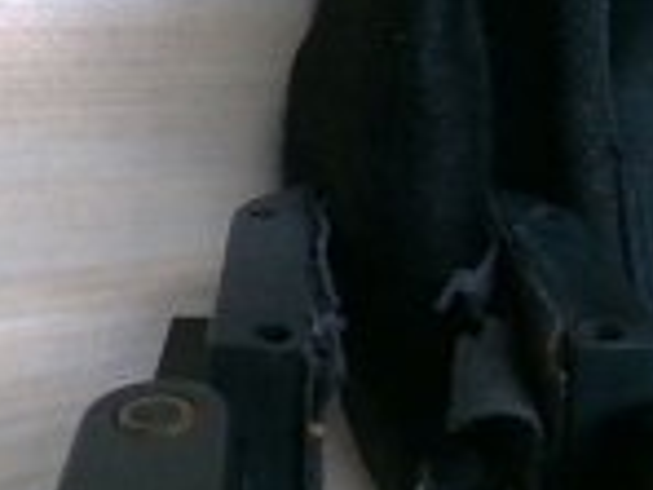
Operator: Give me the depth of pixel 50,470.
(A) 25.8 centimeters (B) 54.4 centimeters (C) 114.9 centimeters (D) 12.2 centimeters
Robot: (D)
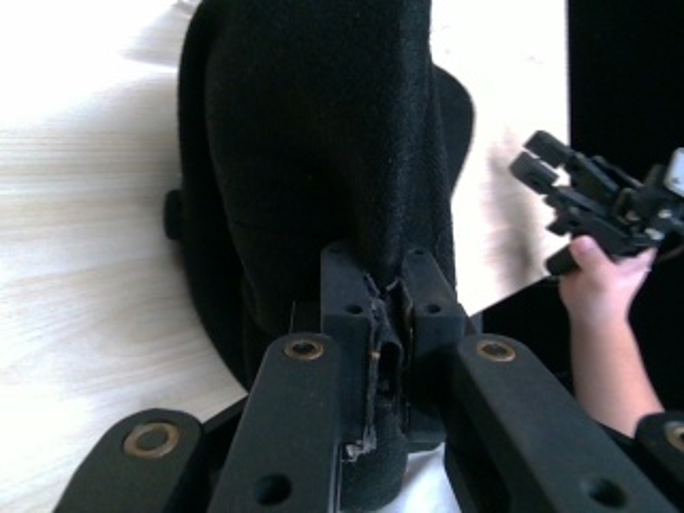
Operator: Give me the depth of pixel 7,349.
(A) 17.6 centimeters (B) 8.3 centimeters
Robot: (A)
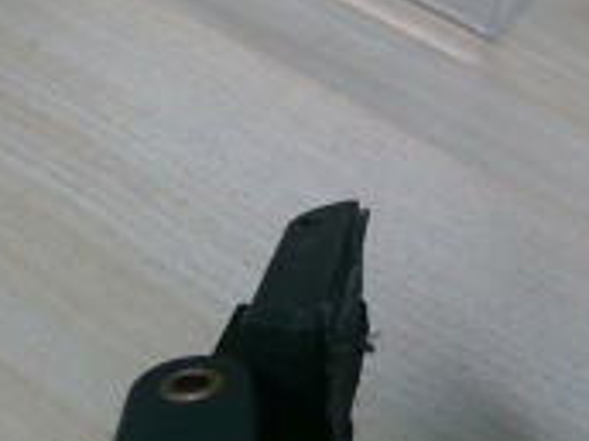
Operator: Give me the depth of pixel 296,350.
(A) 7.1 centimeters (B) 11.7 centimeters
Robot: (A)
